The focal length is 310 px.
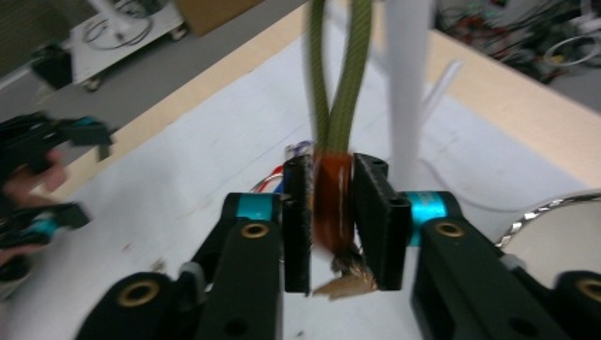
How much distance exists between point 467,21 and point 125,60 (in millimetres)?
1832

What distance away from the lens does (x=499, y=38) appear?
1126 mm

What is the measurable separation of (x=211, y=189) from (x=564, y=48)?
1.28m

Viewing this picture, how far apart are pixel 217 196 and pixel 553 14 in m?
1.39

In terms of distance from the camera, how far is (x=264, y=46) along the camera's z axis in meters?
0.47

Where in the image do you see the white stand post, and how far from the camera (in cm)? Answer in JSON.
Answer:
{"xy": [407, 91], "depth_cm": 16.4}

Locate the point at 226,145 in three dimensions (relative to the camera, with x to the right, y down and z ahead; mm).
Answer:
(-87, -28, 360)

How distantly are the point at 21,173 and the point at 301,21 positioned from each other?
1.294 feet

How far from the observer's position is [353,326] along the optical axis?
233 mm

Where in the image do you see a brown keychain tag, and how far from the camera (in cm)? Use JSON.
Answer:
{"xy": [330, 206], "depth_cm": 9.6}

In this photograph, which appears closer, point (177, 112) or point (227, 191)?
point (227, 191)

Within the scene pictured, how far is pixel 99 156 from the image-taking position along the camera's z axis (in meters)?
0.44

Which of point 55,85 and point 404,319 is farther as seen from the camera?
point 55,85

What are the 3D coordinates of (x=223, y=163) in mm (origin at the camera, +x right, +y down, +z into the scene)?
(-87, -7, 348)

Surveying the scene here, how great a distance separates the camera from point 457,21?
122.5cm

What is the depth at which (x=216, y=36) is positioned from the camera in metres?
1.71

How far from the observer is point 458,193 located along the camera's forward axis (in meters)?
0.25

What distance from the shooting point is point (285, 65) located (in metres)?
0.40

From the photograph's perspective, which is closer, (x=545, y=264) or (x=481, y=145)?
(x=545, y=264)
